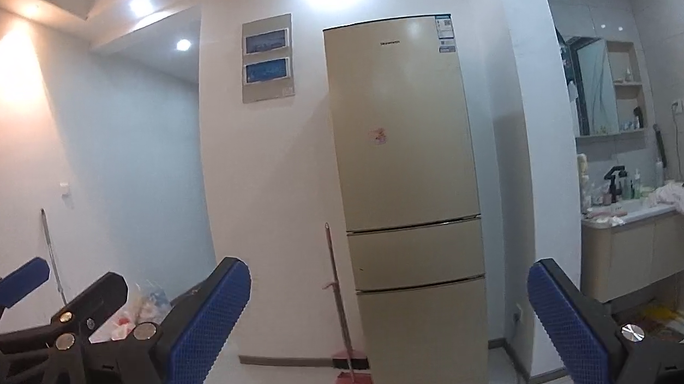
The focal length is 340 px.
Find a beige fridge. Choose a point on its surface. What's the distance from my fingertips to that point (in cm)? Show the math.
Where the fingertips would meet: pixel (391, 255), depth ≈ 12.9 cm
Beige fridge: pixel (400, 116), depth ≈ 125.3 cm
Forward = object depth - fingertip depth = 125.3 - 12.9 = 112.4 cm
Right of the fingertips ≈ 4.1 cm
Down from the fingertips ≈ -21.0 cm
Distance = √(forward² + right² + down²) = √(112.4² + 4.1² + (-21.0)²) = 114.4 cm
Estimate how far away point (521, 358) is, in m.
1.450
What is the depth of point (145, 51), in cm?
224.3
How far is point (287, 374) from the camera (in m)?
1.652
